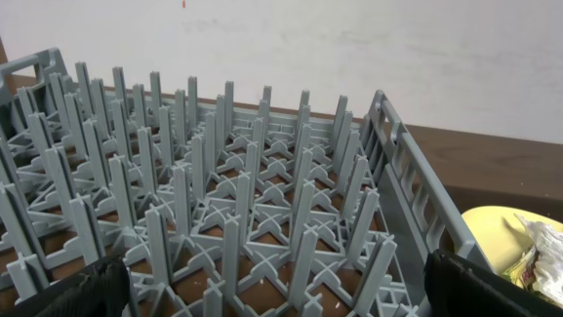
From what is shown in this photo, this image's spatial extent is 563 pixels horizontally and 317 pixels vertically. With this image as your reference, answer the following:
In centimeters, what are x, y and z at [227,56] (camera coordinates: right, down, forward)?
(-9.8, -18.6, 57.1)

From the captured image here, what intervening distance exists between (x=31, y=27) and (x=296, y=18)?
0.478 meters

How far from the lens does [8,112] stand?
40.4 cm

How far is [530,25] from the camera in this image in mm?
527

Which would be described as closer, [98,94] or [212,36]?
[98,94]

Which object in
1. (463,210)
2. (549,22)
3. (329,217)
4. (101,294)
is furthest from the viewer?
(549,22)

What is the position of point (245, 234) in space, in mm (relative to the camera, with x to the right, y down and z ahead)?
(-33, 69, 287)

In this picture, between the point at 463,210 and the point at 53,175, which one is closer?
the point at 53,175

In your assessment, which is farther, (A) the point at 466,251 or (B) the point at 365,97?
(B) the point at 365,97

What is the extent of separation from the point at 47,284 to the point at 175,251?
0.115 metres

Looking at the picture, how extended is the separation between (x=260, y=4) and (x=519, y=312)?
1.810 feet

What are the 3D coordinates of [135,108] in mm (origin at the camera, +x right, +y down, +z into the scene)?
(-212, -72, 451)

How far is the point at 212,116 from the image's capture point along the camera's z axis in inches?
14.28

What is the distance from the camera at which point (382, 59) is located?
56.3 centimetres

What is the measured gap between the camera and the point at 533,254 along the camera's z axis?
0.324m

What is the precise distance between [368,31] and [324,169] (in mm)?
276

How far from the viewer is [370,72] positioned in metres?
0.576

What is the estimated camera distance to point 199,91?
605 millimetres

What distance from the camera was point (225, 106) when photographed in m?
0.444

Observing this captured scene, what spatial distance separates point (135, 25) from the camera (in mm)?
549

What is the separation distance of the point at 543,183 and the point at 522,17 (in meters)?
0.272

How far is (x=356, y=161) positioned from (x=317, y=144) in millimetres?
188

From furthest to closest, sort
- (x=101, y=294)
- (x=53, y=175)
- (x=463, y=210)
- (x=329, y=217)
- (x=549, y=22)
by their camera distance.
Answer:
(x=549, y=22) → (x=463, y=210) → (x=329, y=217) → (x=53, y=175) → (x=101, y=294)
